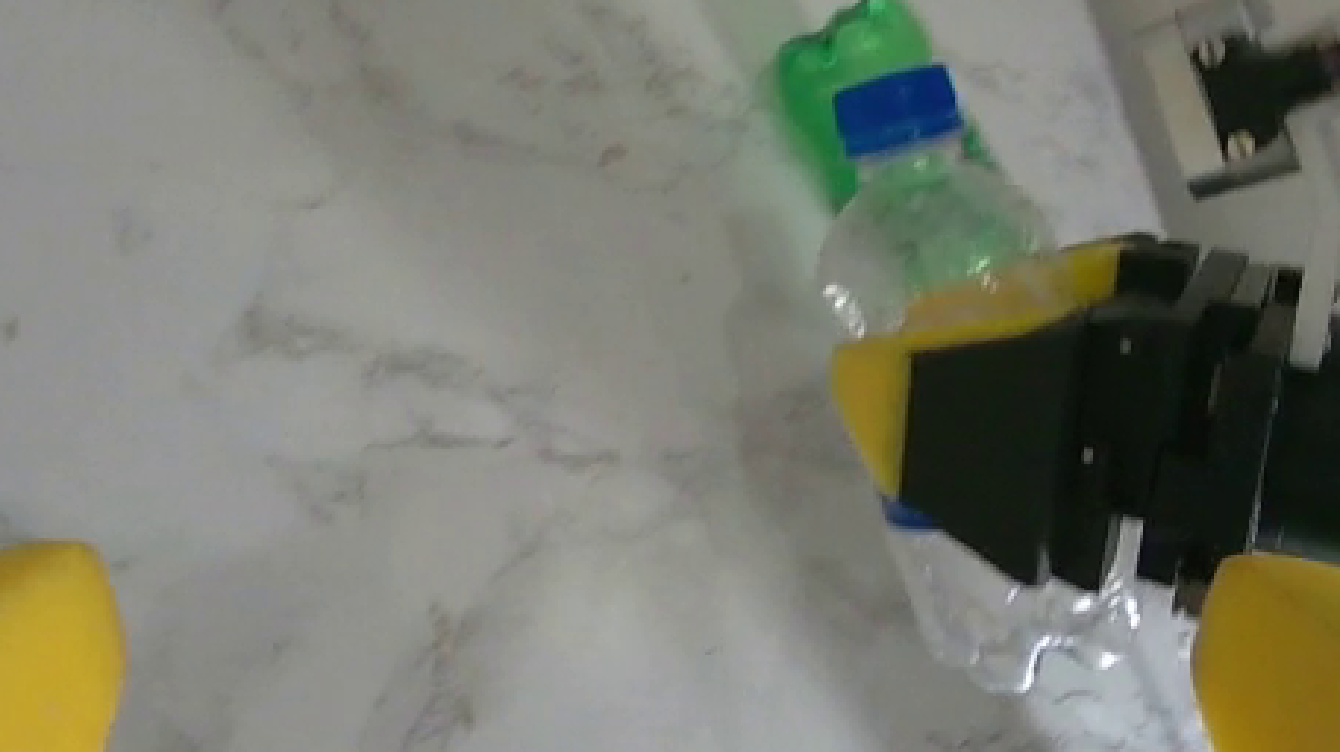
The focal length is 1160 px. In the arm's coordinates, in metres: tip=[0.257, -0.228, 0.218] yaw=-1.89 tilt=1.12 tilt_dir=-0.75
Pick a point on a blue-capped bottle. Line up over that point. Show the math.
Blue-capped bottle: pixel (938, 242)
Where the gripper would land: (15, 703)
Error right in the picture ~ 0.162 m
Error up in the picture ~ 0.113 m
Picture right, in the arm's axes = (cos(yaw), sin(yaw)) = (cos(-1.89), sin(-1.89)) = (-0.314, -0.949)
Picture up, in the arm's axes = (-sin(yaw), cos(yaw)) = (0.949, -0.314)
Move = error right * picture right + error up * picture up = 0.162 * (-0.314, -0.949) + 0.113 * (0.949, -0.314) = (0.056, -0.189) m
New position = tip + move = (0.257, -0.228) + (0.056, -0.189) = (0.313, -0.417) m
Length of the move = sqrt(0.056**2 + (-0.189)**2) = 0.197 m
Lined up already (within 0.02 m)? 0.197 >= 0.02, so no
